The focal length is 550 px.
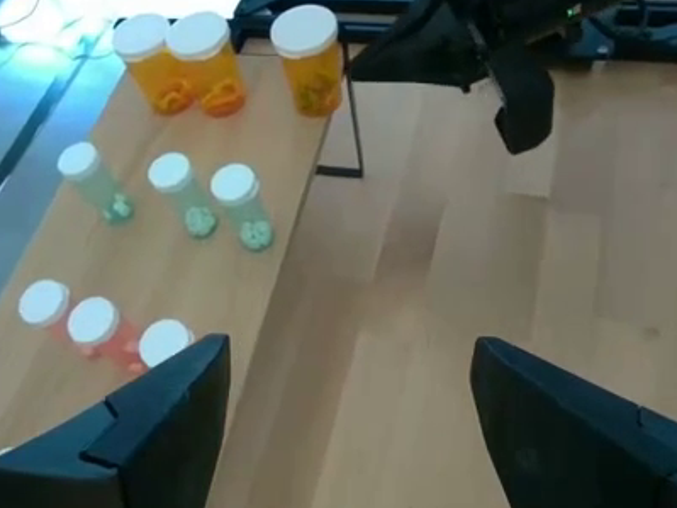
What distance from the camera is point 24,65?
2063mm

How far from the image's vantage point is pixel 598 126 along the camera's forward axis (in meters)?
0.582

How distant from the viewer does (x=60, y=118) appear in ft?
6.118

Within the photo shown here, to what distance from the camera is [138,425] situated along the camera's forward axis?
6.7 cm

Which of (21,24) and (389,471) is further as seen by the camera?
(21,24)

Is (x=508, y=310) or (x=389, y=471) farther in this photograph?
(x=508, y=310)

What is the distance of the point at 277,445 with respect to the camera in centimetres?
45.0

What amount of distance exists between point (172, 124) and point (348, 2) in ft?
1.195

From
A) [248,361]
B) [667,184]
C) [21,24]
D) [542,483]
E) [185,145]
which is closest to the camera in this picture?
[542,483]

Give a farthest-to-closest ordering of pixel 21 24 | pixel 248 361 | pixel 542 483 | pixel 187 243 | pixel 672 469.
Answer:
pixel 21 24 > pixel 187 243 > pixel 248 361 > pixel 542 483 > pixel 672 469

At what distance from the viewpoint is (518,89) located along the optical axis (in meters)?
0.331

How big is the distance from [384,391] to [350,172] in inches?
9.59

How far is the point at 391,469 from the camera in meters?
0.429

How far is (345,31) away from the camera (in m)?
0.698

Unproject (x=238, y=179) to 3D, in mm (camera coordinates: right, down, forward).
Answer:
(-62, -46, 336)

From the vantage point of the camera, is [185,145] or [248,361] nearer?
[248,361]

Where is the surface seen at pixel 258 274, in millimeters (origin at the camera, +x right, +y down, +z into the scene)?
(-55, 14, 371)

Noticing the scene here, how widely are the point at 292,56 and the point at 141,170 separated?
0.154 metres

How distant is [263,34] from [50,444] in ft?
2.428

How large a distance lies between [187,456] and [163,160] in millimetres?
301

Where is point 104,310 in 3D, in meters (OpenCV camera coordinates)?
(-0.131, 0.031, 0.298)

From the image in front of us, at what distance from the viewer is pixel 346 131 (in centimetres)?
62.9

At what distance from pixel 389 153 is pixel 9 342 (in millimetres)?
406
